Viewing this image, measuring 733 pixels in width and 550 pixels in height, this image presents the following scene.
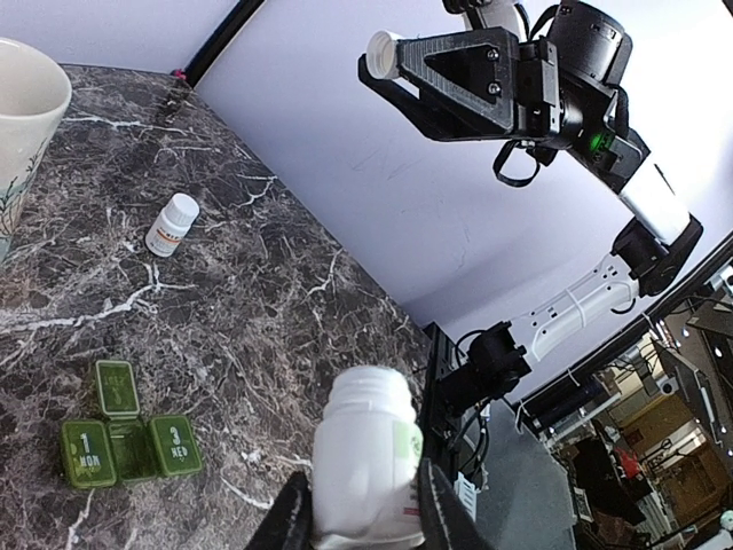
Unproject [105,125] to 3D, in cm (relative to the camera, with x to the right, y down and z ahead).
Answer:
(-31.0, -18.7, 39.3)

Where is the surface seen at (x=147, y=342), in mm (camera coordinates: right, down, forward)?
(-166, 52, 279)

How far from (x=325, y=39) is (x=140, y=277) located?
578 millimetres

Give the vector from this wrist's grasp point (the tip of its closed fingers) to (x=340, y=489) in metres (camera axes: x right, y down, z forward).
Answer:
(-0.006, -0.007, -0.014)

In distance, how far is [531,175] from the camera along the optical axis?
2.127ft

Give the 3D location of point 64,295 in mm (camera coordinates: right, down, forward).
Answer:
(-221, 14, 241)

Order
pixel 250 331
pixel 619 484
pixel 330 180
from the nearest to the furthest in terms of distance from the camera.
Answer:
pixel 250 331
pixel 330 180
pixel 619 484

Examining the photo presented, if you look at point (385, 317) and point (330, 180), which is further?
point (330, 180)

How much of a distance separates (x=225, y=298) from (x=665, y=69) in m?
0.831

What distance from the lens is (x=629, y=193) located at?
32.3 cm

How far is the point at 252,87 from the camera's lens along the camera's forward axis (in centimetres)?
70.9

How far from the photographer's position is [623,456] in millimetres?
2911

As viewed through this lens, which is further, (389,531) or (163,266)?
(163,266)

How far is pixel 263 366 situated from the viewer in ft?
1.191

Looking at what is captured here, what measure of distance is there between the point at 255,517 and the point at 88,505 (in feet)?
0.405

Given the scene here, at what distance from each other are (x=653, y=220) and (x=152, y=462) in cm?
53.0

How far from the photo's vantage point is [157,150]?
0.449 meters

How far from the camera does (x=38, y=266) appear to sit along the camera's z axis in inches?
9.18

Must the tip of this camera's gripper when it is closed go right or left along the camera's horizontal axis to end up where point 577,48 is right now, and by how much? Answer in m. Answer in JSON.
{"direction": "right", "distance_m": 0.162}

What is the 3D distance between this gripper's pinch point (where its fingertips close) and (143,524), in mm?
190

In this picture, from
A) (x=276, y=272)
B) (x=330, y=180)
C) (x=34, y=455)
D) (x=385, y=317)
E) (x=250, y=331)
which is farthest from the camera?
(x=330, y=180)

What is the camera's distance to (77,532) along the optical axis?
5.89 inches

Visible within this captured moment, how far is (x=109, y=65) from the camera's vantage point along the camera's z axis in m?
0.505

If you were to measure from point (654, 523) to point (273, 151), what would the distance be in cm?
452.7

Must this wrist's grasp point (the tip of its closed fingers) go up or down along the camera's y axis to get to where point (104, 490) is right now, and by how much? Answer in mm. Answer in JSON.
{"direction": "down", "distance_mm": 76}

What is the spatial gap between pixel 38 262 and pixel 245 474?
23.1 cm

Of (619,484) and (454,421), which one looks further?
(619,484)
